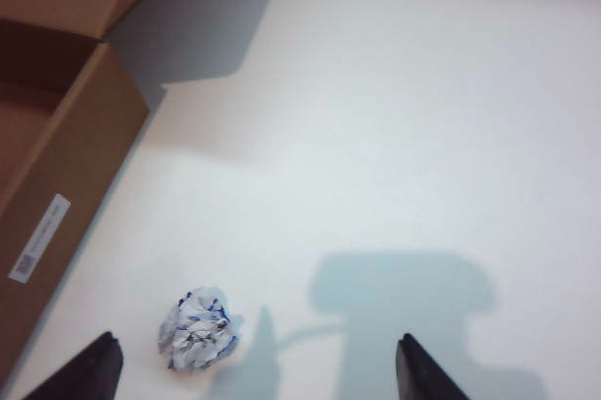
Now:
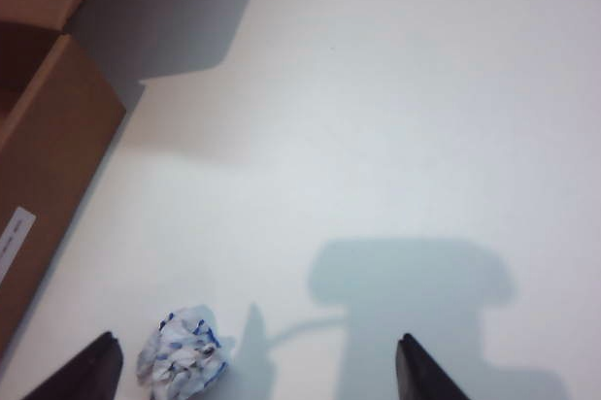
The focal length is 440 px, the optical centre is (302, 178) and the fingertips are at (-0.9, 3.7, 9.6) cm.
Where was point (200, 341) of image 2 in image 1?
[214, 316]
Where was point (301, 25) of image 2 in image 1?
[311, 36]
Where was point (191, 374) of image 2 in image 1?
[206, 344]
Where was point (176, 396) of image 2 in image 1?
[192, 363]
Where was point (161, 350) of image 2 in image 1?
[181, 322]
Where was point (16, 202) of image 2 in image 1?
[55, 189]
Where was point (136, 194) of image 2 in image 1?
[157, 187]
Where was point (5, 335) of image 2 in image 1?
[38, 308]
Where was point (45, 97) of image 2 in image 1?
[85, 98]
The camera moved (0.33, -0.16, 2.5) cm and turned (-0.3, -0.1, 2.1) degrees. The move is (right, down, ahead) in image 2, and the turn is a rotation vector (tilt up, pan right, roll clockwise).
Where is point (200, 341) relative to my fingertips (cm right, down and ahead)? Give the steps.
In image 1: (214, 316)
Lens distortion: small
With the camera's turn undone = (214, 316) rotated by (0.3, 0.1, -2.1) degrees = (220, 317)
Shift in y = 317 - 341 = -24 px
Pixels from centre = 317 - 178 = 139 px
Depth = (focal length · move down - pixels from centre · move ahead) / shift = (440 · (-0.16) - 139 · 2.5) / (-24) = (-70.4 - 347.5) / (-24) = -417.9 / (-24) = 17.4 cm
Right of the camera = (x - centre x) · depth / focal length = (200 - 302) · 17.4 / 440 = -4.0 cm
Down from the camera = (y - centre y) · depth / focal length = (341 - 178) · 17.4 / 440 = 6.4 cm
Offset = (right, down, depth) - fingertips = (-4.0, 6.4, 17.4) - (-0.9, 3.7, 9.6) = (-3.1, 2.7, 7.8) cm
Would the fingertips close on that exact spot? no
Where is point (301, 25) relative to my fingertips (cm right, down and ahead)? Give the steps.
In image 1: (311, 36)
Lens distortion: small
With the camera's turn undone = (311, 36) rotated by (0.3, 0.1, -2.1) degrees = (307, 33)
Shift in y = 33 - 25 = 8 px, too small to triangulate
Depth ≈ 26.6 cm
Right of the camera = (x - centre x) · depth / focal length = (301 - 302) · 26.6 / 440 = -0.1 cm
Down from the camera = (y - centre y) · depth / focal length = (25 - 178) · 26.6 / 440 = -9.2 cm
Offset = (right, down, depth) - fingertips = (-0.1, -9.2, 26.6) - (-0.9, 3.7, 9.6) = (0.8, -12.9, 17.0) cm
Would the fingertips close on that exact spot? no
